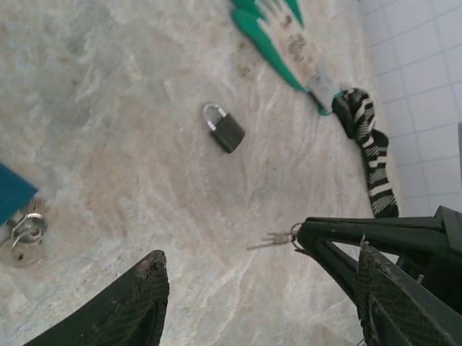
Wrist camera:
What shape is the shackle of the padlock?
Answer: The shackle is a curved U shape.
Along the tool's pointing axis, how far past the tip is the silver key at (275, 241)? Measure in cm. Roughly is fine. Don't use digits.
Answer: Twenty centimetres.
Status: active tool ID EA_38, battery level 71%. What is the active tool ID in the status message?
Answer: The active tool ID is EA_38.
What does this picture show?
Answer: A black robotic gripper holds a small metal key above a mottled stone-like surface with a padlock, a green-handled tool, a striped black-and-white item and a blue object at the left edge.
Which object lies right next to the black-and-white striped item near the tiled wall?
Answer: The green-handled tool
Hey, is the hand aimed at the dark padlock at (225, 128) to within about 4.6 centimetres? Reply YES or NO.
Answer: NO.
On which side, left or right, of the fingers is the silver key at (275, 241)?
Answer: Right.
